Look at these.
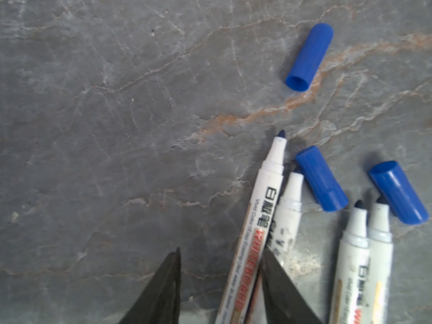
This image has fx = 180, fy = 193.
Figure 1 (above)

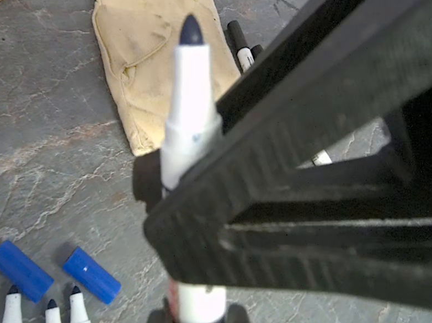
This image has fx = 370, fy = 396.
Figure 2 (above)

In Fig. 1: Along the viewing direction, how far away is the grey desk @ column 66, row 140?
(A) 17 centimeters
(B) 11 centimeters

(B) 11 centimeters

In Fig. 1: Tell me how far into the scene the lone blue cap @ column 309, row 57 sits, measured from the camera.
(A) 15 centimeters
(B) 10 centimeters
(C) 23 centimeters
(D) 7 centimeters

(B) 10 centimeters

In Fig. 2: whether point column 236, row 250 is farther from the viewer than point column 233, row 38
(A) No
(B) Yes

(A) No

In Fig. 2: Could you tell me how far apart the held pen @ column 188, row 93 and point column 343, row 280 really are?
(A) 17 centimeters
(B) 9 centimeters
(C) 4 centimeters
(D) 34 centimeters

(C) 4 centimeters

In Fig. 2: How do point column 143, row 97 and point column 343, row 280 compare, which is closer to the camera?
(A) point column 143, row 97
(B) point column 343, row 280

(B) point column 343, row 280

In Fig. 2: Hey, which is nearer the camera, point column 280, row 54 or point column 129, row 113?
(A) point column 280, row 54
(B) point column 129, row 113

(A) point column 280, row 54

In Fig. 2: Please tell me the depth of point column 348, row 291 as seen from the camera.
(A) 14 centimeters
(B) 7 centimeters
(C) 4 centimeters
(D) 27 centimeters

(B) 7 centimeters

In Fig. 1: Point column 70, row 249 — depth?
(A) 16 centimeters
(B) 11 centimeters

(B) 11 centimeters

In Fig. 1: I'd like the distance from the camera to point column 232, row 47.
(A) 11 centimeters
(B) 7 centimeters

(A) 11 centimeters

